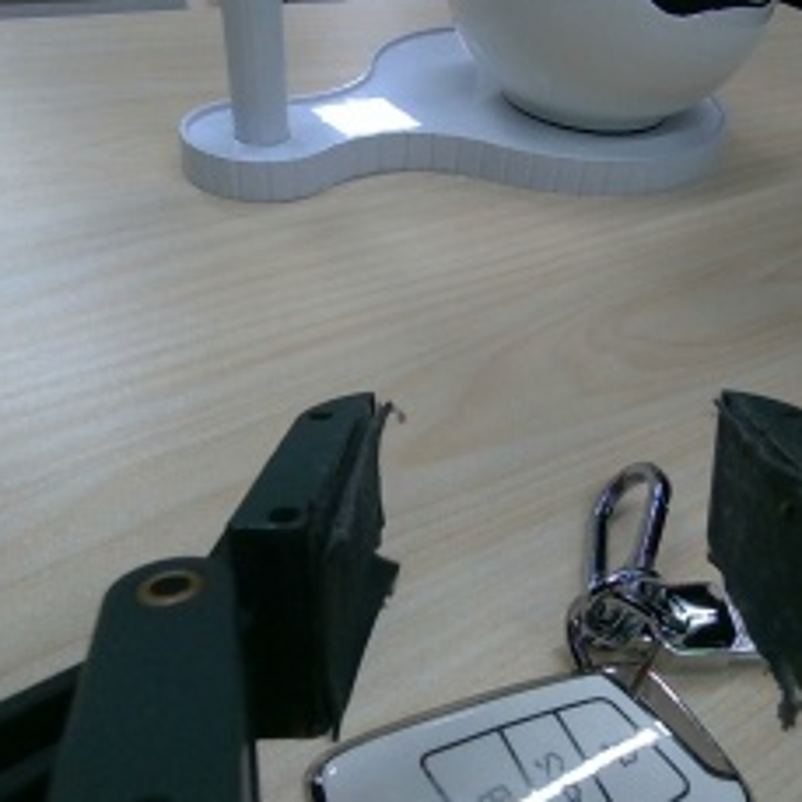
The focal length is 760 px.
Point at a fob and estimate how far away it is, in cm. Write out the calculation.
Location: (583, 744)
Endpoints: (358, 742), (712, 742)
Apparent size = 712 − 358 = 354 px
Actual size ≈ 5.7 cm
Distance = focal length × actual size ÷ apparent size = 760 × 5.7 ÷ 354 = 12.2 cm
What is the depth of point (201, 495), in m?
0.169
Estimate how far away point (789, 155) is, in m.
0.360
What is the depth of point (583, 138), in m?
0.307
